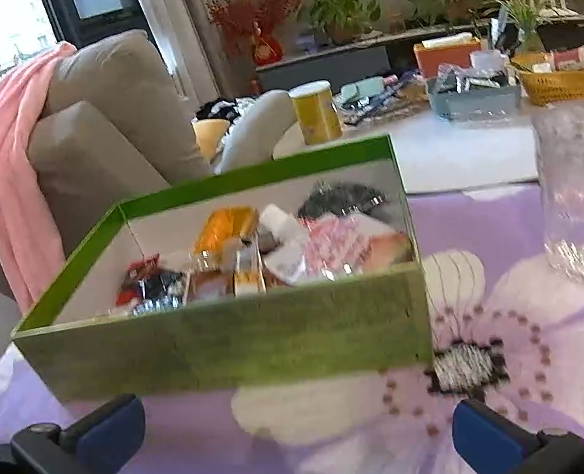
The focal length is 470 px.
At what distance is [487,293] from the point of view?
284 millimetres

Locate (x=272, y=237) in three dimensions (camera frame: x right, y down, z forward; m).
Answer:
(-0.012, 0.000, 0.297)

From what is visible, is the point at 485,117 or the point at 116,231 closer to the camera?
the point at 116,231

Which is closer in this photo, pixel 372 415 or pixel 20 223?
pixel 372 415

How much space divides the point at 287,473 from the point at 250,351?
0.07 metres

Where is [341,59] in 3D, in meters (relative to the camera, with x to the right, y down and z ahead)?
(0.241, -0.886, 2.230)

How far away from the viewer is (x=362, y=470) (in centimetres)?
20.3

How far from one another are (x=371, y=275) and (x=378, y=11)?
2308 millimetres

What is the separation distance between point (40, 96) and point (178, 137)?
0.22m

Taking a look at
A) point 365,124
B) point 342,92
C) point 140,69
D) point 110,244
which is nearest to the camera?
point 110,244

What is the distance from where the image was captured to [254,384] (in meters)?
0.27

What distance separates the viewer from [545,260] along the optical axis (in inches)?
11.54

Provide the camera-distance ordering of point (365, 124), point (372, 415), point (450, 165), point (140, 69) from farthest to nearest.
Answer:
point (365, 124) → point (450, 165) → point (140, 69) → point (372, 415)

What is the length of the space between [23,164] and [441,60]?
3.140 feet

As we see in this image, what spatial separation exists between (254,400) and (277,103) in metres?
0.90

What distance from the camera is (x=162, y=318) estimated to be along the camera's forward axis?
0.25 metres

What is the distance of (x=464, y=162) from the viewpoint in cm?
68.2

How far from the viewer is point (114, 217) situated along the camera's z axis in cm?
44.2

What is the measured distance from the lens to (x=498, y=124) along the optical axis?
78.8 cm

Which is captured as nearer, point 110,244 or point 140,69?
point 110,244

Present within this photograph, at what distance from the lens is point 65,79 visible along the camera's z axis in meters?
0.59

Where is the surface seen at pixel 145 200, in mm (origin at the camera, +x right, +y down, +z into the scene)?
(-143, -37, 447)

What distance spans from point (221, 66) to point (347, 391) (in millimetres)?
2391
